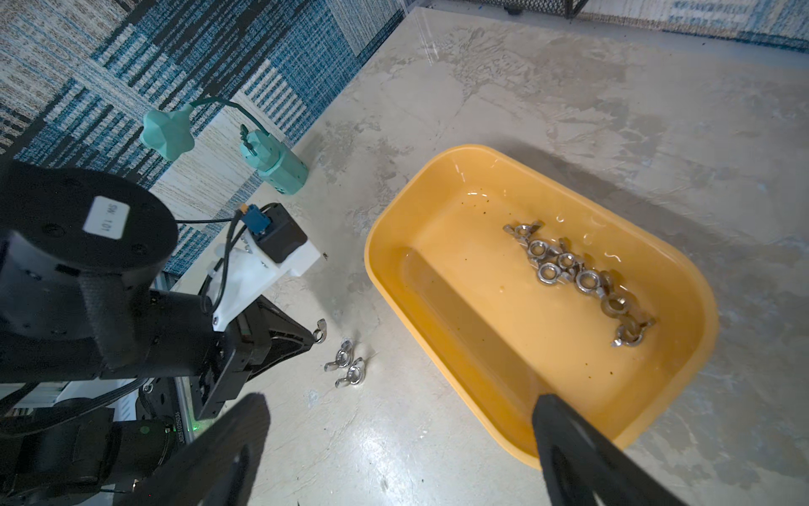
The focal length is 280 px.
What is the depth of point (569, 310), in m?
0.253
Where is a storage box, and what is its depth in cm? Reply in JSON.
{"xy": [377, 270], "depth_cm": 29.1}
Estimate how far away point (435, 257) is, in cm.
32.8
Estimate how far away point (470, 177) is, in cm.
32.5
